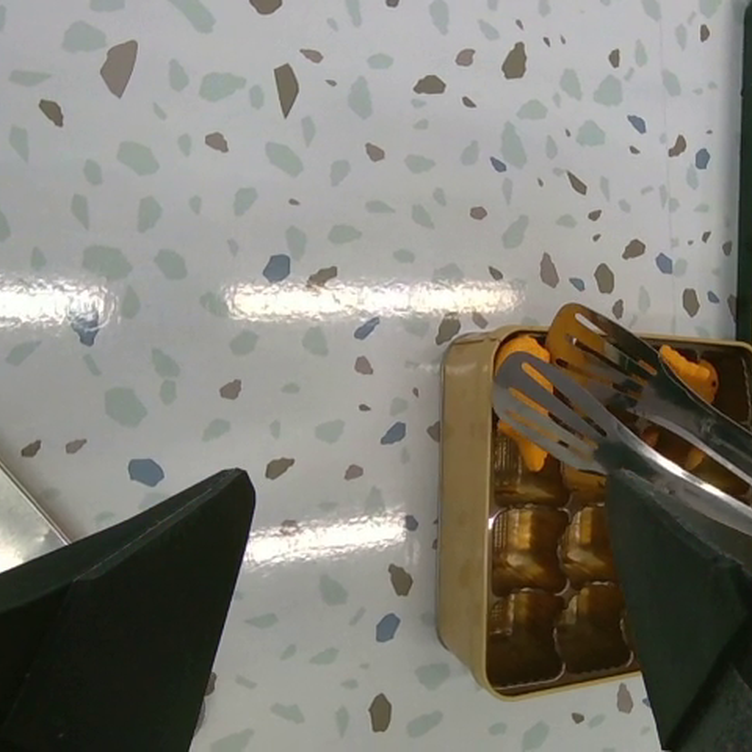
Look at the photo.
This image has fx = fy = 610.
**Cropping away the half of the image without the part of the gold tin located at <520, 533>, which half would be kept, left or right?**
right

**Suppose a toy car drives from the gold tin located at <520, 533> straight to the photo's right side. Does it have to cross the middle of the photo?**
no

